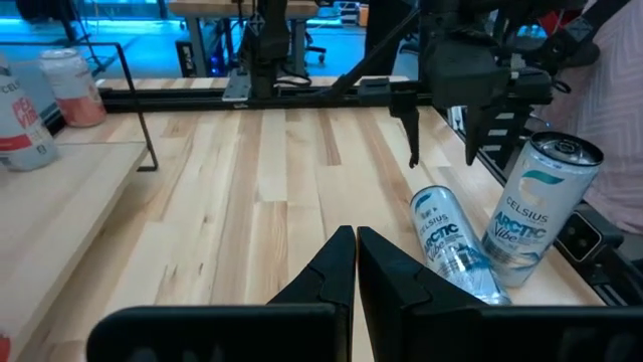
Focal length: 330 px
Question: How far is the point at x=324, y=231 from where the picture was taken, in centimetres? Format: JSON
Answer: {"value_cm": 41.0}

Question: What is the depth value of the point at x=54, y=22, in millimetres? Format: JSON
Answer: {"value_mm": 4122}

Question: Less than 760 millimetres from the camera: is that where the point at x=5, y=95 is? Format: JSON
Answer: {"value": true}

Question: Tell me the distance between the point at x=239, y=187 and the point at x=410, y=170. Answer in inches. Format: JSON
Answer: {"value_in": 10.7}

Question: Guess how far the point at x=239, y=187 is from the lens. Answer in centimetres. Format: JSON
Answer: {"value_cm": 47.5}

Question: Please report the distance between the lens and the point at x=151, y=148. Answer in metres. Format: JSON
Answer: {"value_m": 0.487}

